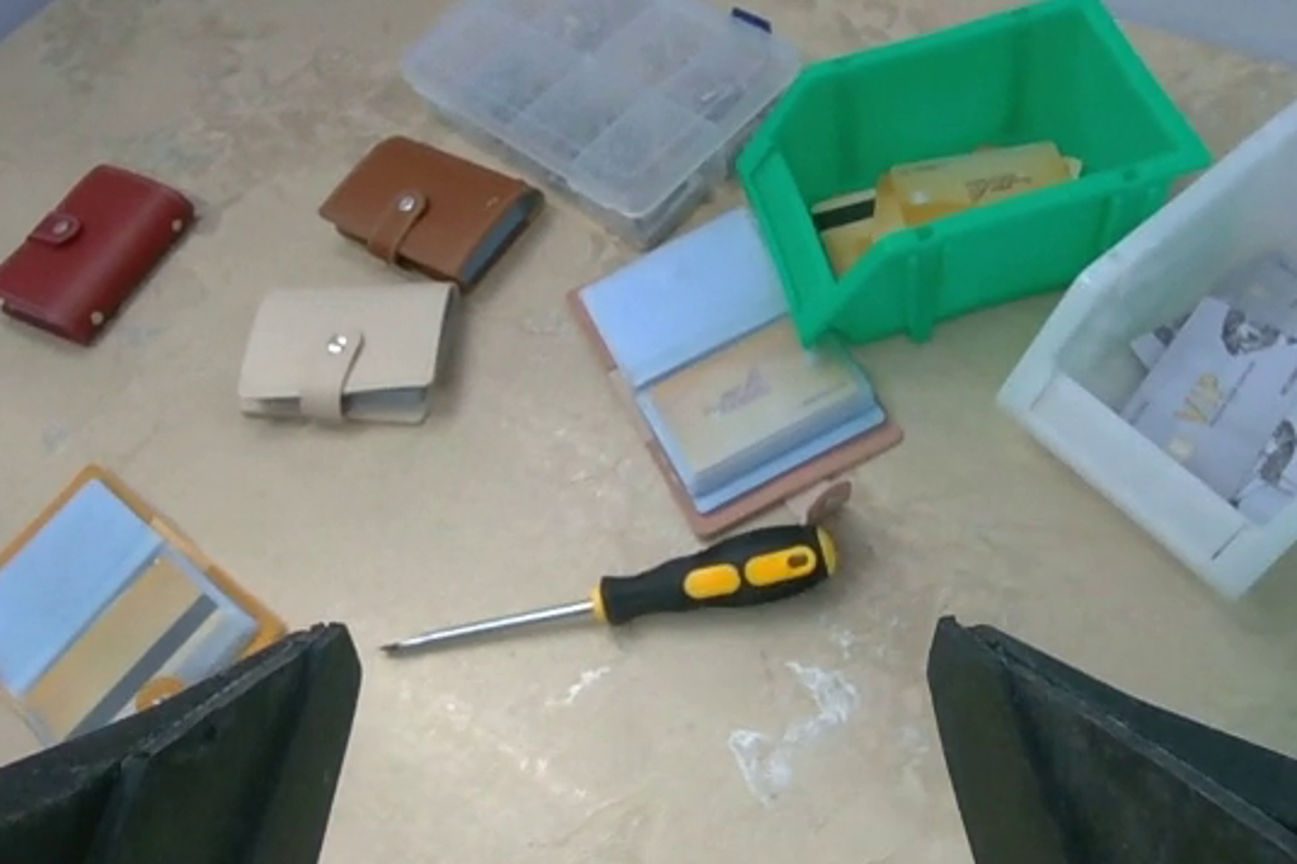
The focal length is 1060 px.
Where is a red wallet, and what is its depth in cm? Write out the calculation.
Pixel: (85, 257)
Opposite edges: (28, 322), (151, 179)
Span in the image = √((151 − 28)² + (322 − 179)²) = 189 px
Actual span ≈ 10.9 cm
Distance from the camera = focal length × actual span / span in the image = 1060 × 10.9 / 189 = 61.1 cm
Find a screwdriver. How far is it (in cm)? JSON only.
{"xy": [756, 569], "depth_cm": 42.9}
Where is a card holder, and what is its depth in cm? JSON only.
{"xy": [342, 359], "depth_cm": 52.6}
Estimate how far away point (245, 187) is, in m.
0.64
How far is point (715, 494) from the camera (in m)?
0.47
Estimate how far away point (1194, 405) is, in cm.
44.9
